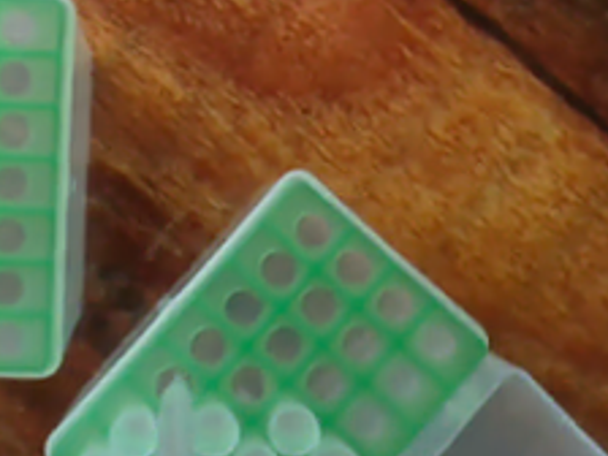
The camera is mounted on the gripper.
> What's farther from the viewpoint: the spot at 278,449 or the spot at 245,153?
The spot at 245,153
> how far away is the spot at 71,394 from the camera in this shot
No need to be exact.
Approx. 21 inches
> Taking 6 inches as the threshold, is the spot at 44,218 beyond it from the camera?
Yes
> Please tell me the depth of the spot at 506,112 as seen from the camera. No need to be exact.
Approx. 21 inches
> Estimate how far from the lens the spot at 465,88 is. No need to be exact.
Approx. 21 inches
